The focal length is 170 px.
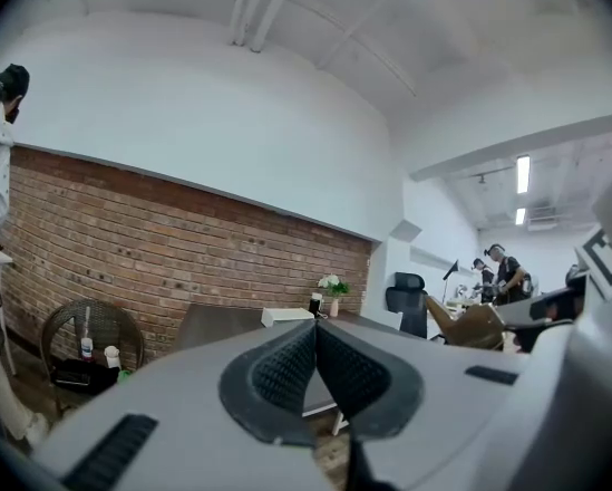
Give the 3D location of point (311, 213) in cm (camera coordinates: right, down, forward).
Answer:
(3.8, -21.9, 114.0)

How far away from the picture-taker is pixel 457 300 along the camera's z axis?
2.783 meters

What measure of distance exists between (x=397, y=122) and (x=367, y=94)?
0.503m

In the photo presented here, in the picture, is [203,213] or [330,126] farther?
[330,126]

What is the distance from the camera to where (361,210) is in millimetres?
1382

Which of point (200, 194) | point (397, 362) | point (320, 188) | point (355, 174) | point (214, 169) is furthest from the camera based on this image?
point (355, 174)

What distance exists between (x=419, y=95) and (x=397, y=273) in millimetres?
2085

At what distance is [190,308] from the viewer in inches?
30.92

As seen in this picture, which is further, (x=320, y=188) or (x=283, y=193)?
(x=320, y=188)

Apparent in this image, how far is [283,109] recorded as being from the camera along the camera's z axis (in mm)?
1053

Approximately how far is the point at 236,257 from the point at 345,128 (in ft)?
4.776

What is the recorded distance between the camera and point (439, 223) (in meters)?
2.292

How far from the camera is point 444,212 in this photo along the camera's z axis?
2450 mm

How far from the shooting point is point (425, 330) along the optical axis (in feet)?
4.188

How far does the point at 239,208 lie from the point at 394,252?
4.576ft

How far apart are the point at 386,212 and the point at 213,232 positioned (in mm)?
1479

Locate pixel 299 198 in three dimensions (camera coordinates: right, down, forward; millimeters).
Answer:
(-46, -317, 1096)

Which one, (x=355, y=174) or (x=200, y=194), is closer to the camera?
(x=200, y=194)

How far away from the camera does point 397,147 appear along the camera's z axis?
1.582m

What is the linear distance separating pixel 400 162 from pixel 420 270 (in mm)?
1529

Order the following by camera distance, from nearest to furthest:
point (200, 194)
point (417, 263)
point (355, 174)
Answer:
1. point (200, 194)
2. point (355, 174)
3. point (417, 263)

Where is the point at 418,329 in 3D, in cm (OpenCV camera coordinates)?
(101.1, 78.1, 127.3)

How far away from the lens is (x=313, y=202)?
3.776 ft
